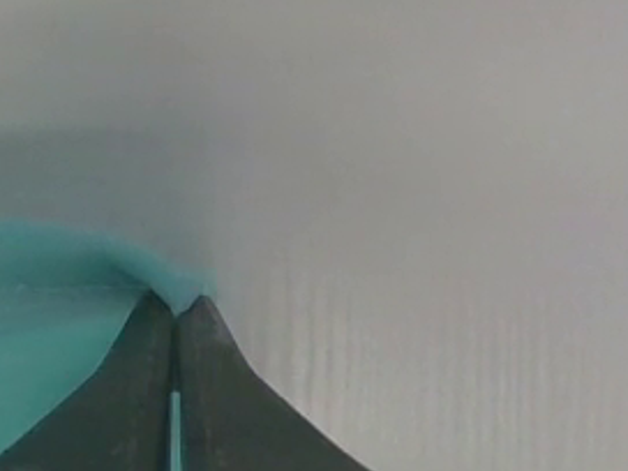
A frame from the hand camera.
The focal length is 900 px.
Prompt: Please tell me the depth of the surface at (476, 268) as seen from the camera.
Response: 10.2 inches

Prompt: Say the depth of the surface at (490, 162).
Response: 10.1 inches

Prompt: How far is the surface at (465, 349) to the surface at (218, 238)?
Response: 3.0 inches

